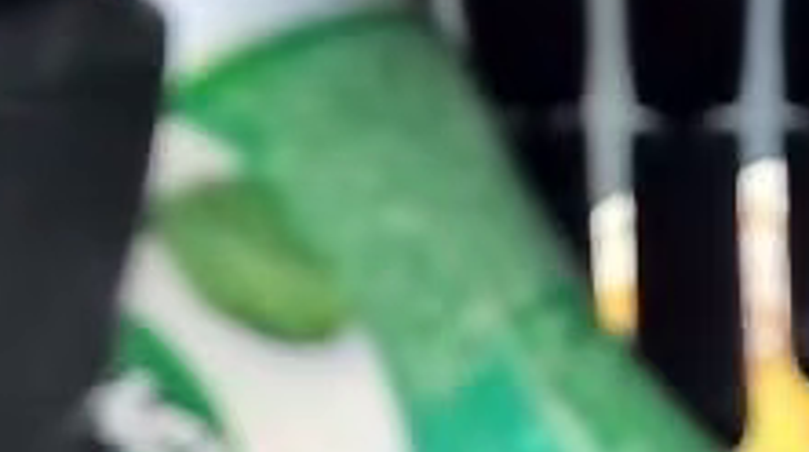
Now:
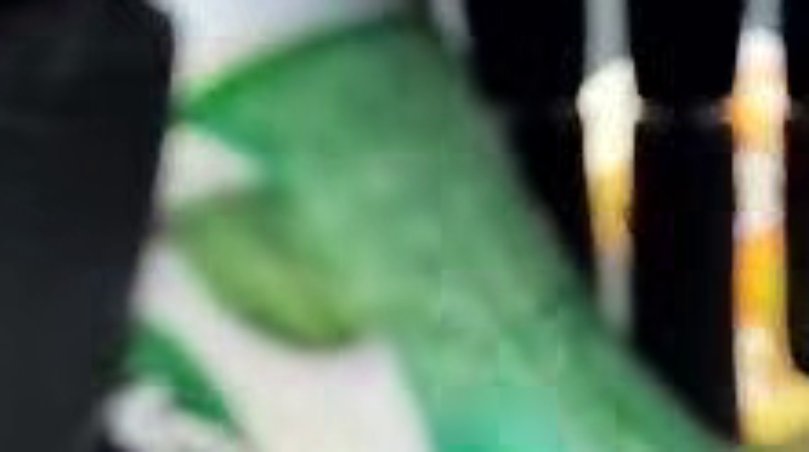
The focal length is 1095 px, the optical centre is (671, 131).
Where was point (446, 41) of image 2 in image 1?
on the gripper
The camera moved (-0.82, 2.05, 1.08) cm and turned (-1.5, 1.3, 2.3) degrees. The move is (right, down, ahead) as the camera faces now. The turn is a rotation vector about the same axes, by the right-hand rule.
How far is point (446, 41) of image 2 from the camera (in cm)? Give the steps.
Match in image 1: it moves with the camera, so can't triangulate
Estimated depth ≈ 8.8 cm
